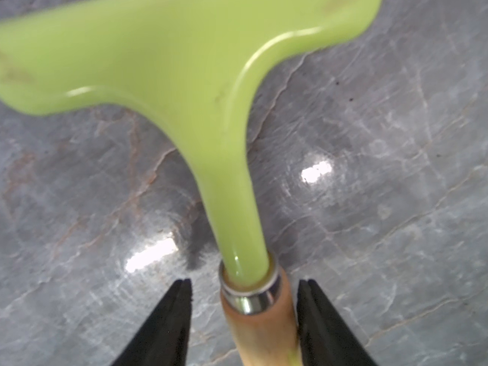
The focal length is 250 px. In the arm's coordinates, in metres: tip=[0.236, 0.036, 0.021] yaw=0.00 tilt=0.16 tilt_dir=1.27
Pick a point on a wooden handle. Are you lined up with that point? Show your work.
Wooden handle: at (264, 339)
Going straight down, the gripper lands at: (243, 296)
Gap right in the picture ≈ 0.005 m
Gap up in the picture ≈ 0.003 m
Picture right, in the arm's axes = (cos(yaw), sin(yaw)) = (cos(0.00), sin(0.00)) = (1.000, 0.000)
Picture up, in the arm's axes = (-sin(yaw), cos(yaw)) = (0.000, 1.000)
Move = gap right * picture right + gap up * picture up = 0.005 * (1.000, 0.000) + 0.003 * (0.000, 1.000) = (0.005, 0.003) m
Goal = tip + move = (0.236, 0.036) + (0.005, 0.003) = (0.241, 0.039) m
Distance to move = sqrt(0.005^2 + 0.003^2) = 0.006 m
Lined up (within 0.02 m)? 0.006 < 0.02, so yes
